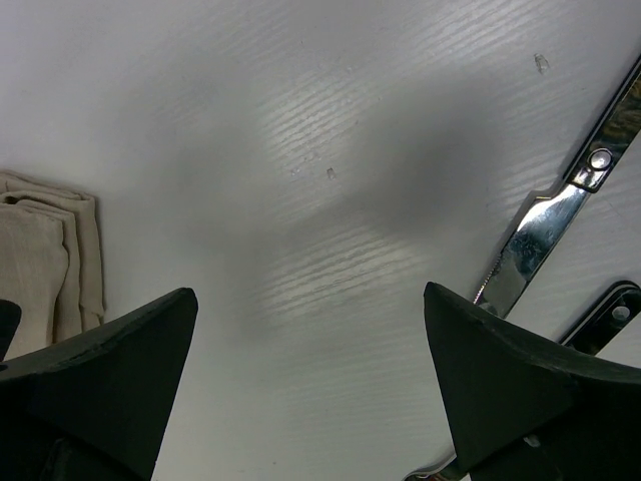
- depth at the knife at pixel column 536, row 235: 16.4 cm.
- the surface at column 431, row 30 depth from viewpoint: 15.0 cm.
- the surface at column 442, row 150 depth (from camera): 16.5 cm.
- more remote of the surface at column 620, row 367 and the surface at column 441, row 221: The surface at column 441, row 221.
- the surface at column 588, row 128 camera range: 14.8 cm.
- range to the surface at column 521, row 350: 8.4 cm.
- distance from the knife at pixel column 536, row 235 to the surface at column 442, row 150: 5.3 cm.
